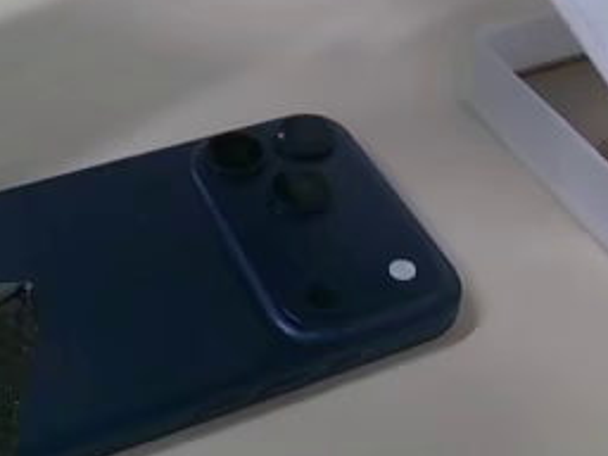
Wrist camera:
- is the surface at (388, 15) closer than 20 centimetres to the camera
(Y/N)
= N
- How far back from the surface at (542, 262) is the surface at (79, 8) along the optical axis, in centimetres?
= 7.8
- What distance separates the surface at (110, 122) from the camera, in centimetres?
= 25.8
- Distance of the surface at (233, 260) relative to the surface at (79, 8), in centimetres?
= 12.9
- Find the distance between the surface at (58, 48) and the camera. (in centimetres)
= 28.0
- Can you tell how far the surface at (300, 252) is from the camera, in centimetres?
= 20.8
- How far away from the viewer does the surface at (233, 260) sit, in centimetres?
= 20.8
